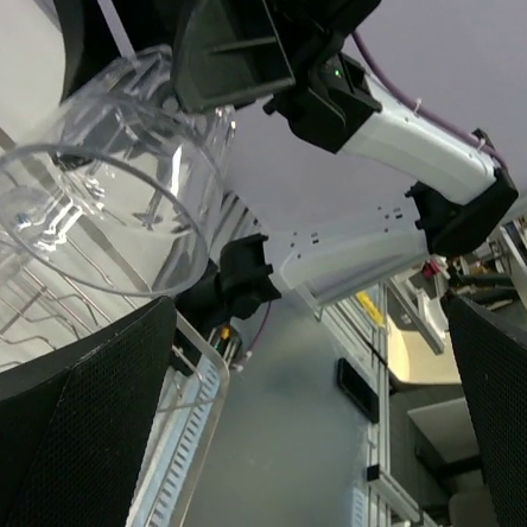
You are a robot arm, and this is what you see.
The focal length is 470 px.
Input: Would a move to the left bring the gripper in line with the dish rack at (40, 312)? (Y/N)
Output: Y.
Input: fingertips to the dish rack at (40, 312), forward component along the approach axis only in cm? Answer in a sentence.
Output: Projected onto the approach axis, the distance from the fingertips to the dish rack at (40, 312) comes to 16.2 cm.
